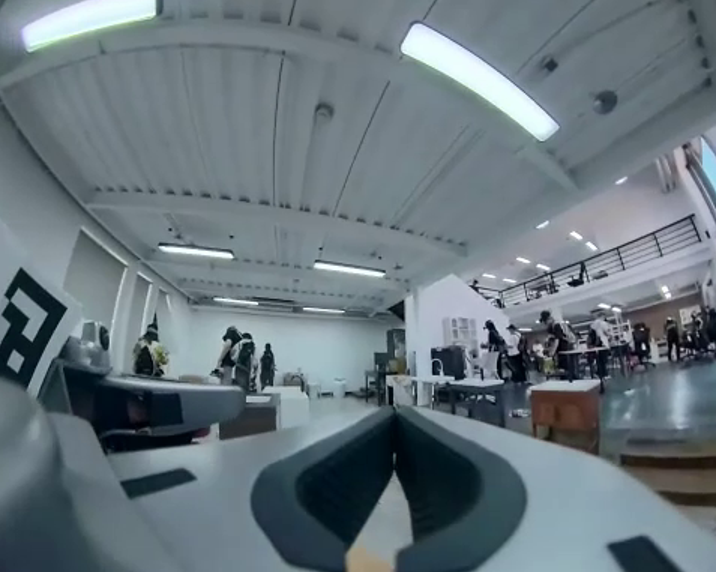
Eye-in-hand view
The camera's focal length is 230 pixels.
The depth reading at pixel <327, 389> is 5.55 meters.
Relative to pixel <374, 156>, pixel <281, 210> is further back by 0.71 meters.
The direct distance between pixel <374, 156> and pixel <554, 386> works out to 2.76 meters.
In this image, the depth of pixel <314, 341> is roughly 5.88 meters.
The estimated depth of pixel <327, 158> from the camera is 1.93 meters.
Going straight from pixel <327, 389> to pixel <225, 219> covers 4.64 meters.
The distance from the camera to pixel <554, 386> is 1.55 meters.
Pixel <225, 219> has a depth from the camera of 2.50 meters.
